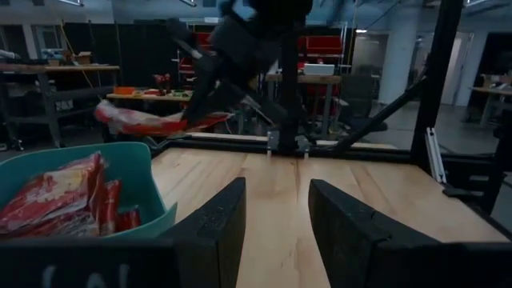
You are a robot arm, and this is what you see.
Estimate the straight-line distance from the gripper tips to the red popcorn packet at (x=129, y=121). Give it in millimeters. It's 246 mm.
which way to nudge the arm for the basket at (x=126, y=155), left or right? Left, as far as I can tell.
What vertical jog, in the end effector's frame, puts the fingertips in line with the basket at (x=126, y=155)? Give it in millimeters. Go 110 mm down.
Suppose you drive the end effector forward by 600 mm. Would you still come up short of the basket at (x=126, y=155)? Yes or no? no
